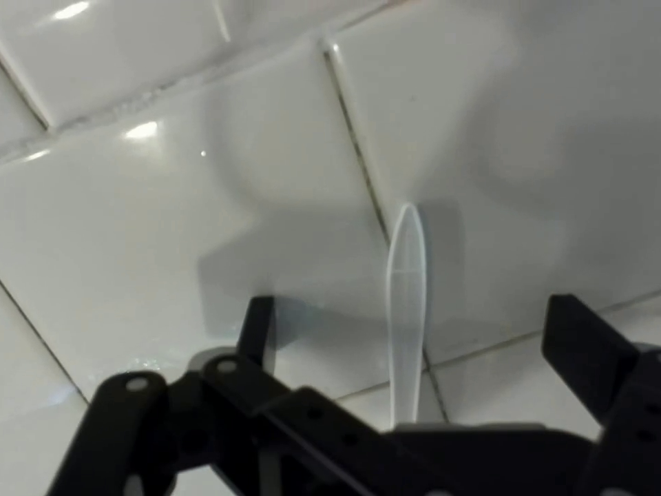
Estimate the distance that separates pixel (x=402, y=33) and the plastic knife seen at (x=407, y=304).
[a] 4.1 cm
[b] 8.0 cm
b
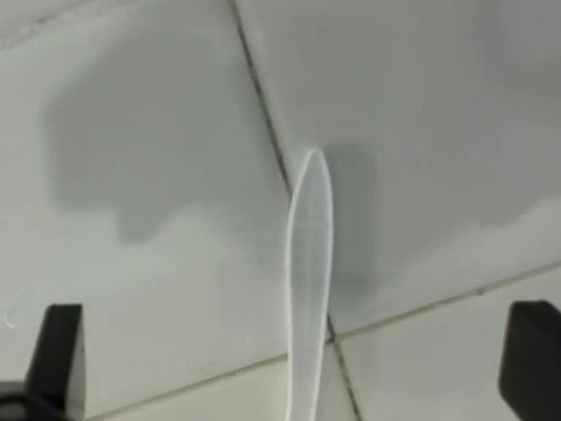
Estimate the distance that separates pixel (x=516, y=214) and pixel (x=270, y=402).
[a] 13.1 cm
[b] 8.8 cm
b
